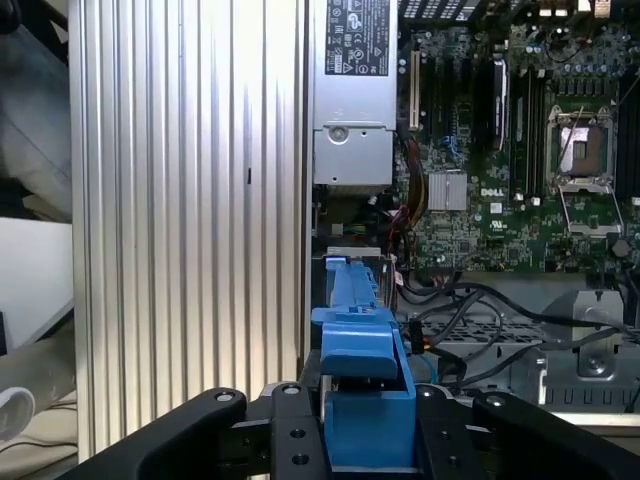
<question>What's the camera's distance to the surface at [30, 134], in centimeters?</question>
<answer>58.8 centimeters.</answer>
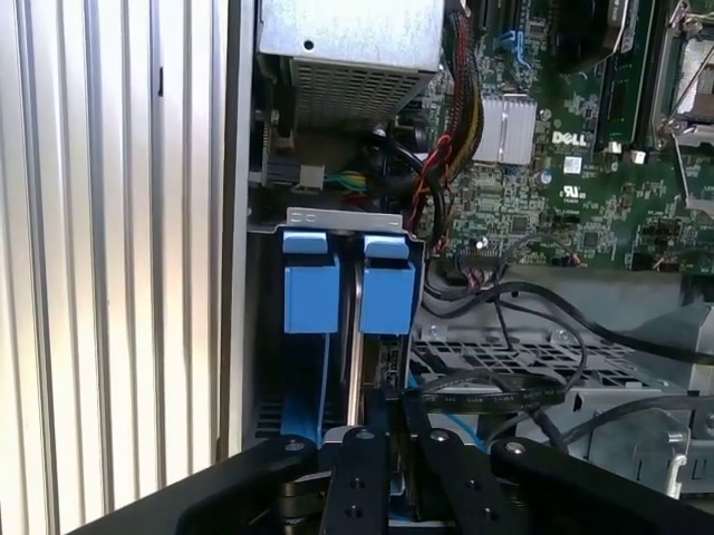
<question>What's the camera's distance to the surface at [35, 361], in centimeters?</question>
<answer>31.0 centimeters.</answer>
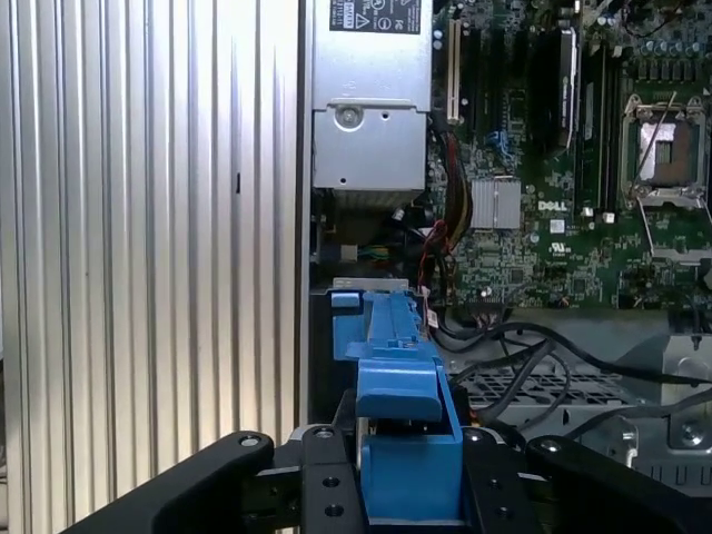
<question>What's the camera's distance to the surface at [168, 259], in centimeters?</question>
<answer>40.8 centimeters.</answer>
